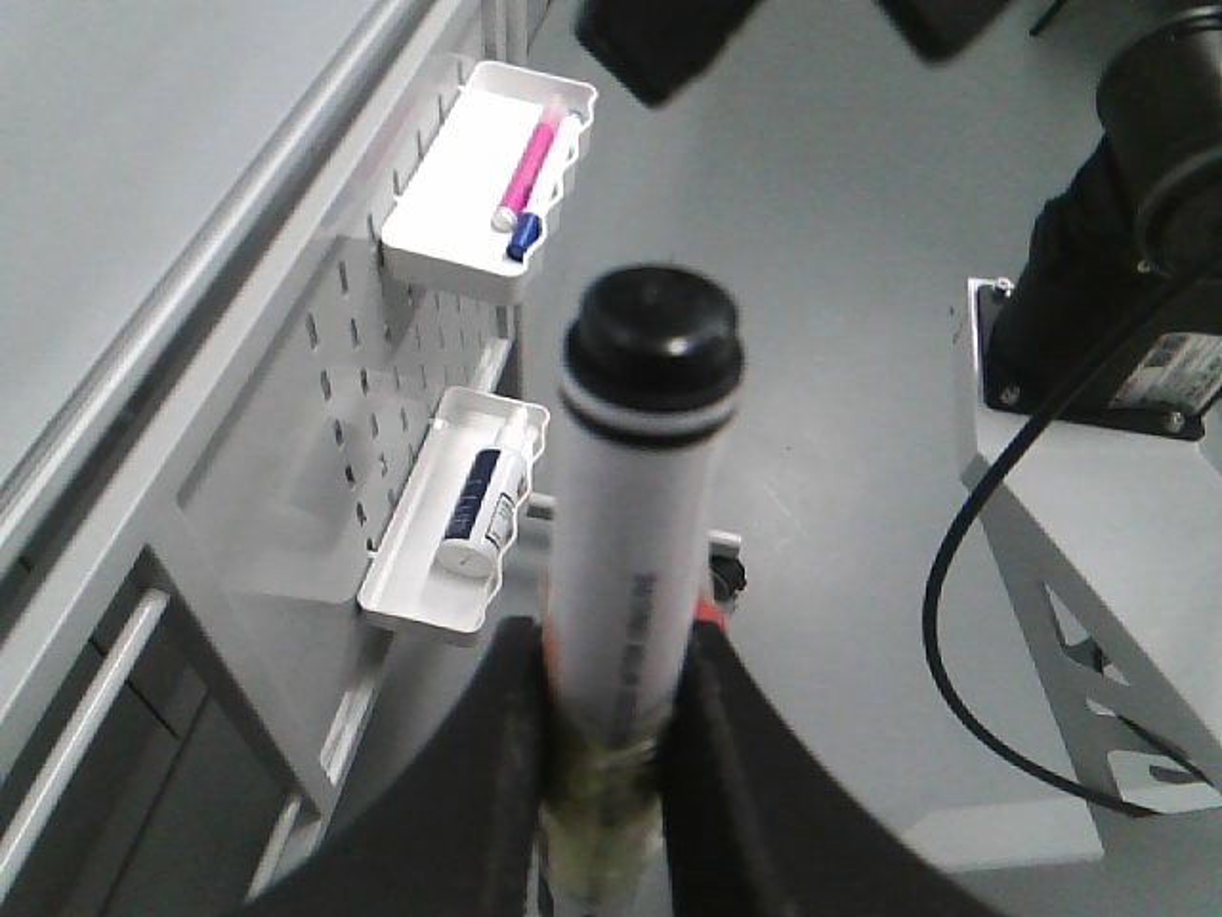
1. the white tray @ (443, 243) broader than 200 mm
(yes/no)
No
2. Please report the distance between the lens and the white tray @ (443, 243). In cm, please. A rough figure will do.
From the viewpoint of this photo, the white tray @ (443, 243) is 55 cm away.
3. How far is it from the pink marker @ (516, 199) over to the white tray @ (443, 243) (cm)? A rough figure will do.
The real-world distance between the pink marker @ (516, 199) and the white tray @ (443, 243) is approximately 6 cm.
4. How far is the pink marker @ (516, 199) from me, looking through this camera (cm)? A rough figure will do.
The camera is separated from the pink marker @ (516, 199) by 58 cm.
